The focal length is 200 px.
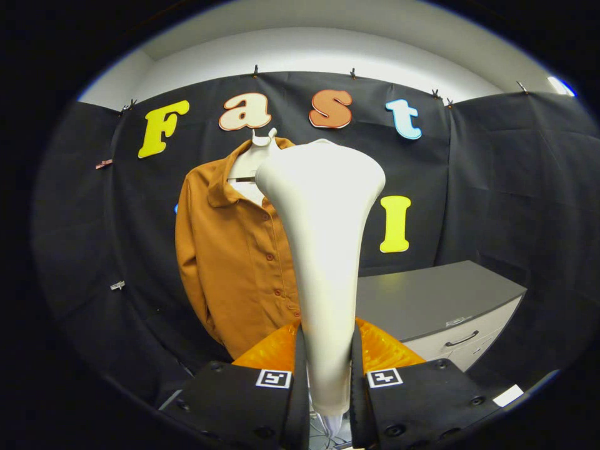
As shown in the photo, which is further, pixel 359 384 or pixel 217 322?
pixel 217 322

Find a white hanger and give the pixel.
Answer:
(257, 156)

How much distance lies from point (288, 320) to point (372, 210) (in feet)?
2.073

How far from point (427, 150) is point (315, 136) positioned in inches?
22.21

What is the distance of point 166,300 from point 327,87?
1417 mm

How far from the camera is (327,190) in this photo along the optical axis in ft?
0.349

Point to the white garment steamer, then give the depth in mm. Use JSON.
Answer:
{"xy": [324, 250], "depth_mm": 105}

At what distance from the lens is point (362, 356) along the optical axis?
0.259ft

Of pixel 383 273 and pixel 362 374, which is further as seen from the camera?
pixel 383 273

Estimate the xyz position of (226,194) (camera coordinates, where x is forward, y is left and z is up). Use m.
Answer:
(0.394, 0.150, 0.070)

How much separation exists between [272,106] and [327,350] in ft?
3.258

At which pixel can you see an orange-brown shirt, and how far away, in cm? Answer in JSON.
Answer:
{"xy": [235, 263], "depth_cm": 42.7}

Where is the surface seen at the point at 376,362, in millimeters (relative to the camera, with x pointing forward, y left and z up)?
(71, -34, -75)

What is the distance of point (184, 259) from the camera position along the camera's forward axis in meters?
0.409

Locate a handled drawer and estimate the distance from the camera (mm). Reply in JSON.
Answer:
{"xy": [467, 340], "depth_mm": 284}

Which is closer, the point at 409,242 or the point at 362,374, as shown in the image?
the point at 362,374

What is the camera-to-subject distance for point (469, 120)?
2.162ft

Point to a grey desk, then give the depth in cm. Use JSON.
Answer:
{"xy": [438, 300], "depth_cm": 36.9}

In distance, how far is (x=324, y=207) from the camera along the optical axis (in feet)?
0.347

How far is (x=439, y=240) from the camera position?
91.9 cm

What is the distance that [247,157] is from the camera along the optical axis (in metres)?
0.436

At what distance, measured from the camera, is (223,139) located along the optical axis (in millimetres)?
789
